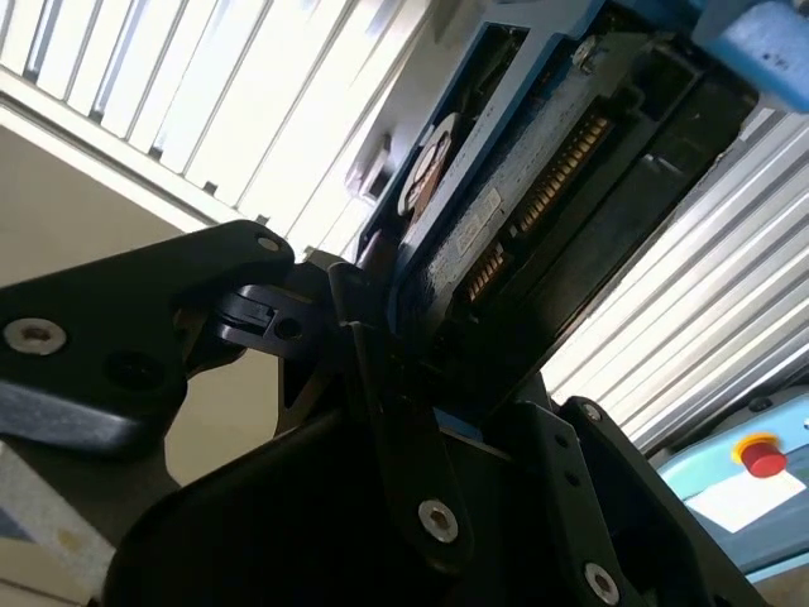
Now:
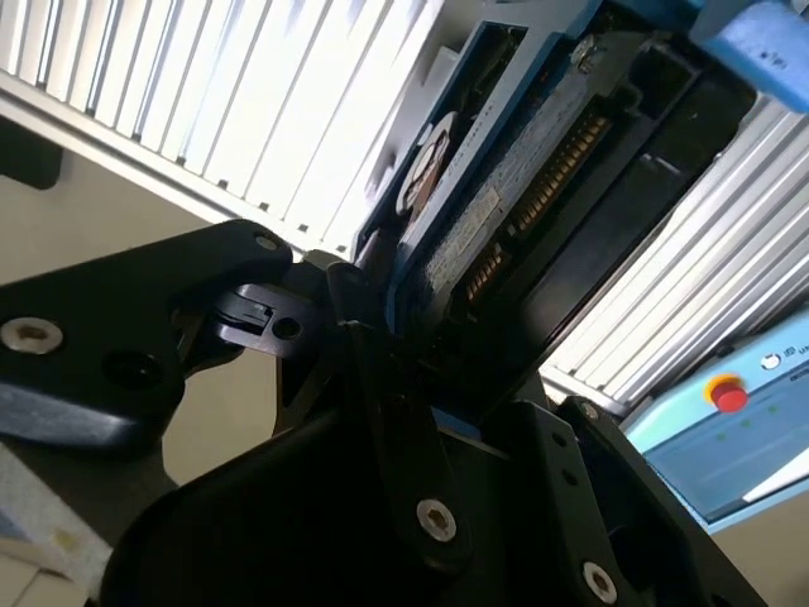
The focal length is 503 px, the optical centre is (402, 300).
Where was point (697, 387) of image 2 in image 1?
[725, 445]
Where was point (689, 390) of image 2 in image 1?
[716, 447]
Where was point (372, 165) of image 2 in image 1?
[354, 152]
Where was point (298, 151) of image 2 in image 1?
[258, 127]
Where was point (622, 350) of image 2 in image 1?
[638, 396]
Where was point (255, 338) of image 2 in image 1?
moved
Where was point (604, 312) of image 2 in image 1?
[623, 352]
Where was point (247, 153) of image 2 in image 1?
[187, 126]
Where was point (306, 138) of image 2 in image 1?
[269, 111]
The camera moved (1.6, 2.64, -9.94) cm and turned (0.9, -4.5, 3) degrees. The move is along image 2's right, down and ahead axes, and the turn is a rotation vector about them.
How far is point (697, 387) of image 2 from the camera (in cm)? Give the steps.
Match in image 1: (725, 445)
Lens distortion: small
Without the rotation = (725, 445) rotated by (-0.9, 4.5, -3) degrees = (794, 443)
Disparity in x = 794 - 697 = 97 px
Pixels from centre = 794 - 402 = 392 px
Depth = (focal length * move right - pixels from centre * move ahead) / disparity = (503 * 1.6 - 392 * (-9.94)) / 97 = (804.8 - (-3896.48)) / 97 = 4701.28 / 97 = 48.5 cm
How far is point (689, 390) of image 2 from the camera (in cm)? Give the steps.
Match in image 1: (716, 447)
Lens distortion: small
Without the rotation = (716, 447) rotated by (-0.9, 4.5, -3) degrees = (784, 445)
Disparity in x = 784 - 689 = 95 px
Pixels from centre = 784 - 402 = 382 px
Depth = (focal length * move right - pixels from centre * move ahead) / disparity = (503 * 1.6 - 382 * (-9.94)) / 95 = (804.8 - (-3797.08)) / 95 = 4601.88 / 95 = 48.4 cm
